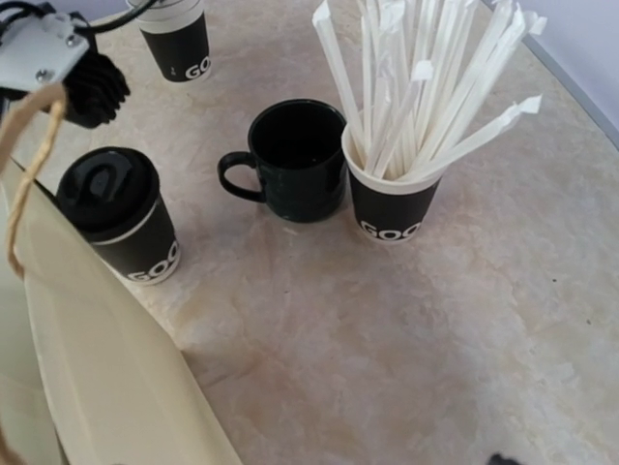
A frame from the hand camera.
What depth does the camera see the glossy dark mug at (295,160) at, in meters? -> 0.500
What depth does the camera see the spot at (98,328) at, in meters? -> 0.186
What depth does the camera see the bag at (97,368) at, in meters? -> 0.165
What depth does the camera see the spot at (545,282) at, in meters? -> 0.424
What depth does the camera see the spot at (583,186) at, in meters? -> 0.478
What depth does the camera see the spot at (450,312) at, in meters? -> 0.417
